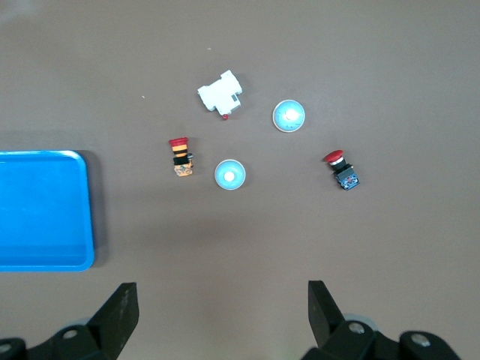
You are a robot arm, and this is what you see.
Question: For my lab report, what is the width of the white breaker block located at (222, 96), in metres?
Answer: Approximately 0.078 m.

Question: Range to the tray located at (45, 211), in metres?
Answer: Around 0.641 m.

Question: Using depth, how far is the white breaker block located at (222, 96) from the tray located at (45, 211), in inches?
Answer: Roughly 18.5 in.

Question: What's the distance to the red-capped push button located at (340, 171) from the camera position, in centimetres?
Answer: Depth: 57.9 cm.

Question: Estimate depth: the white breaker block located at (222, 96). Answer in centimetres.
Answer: Its depth is about 56.2 cm.

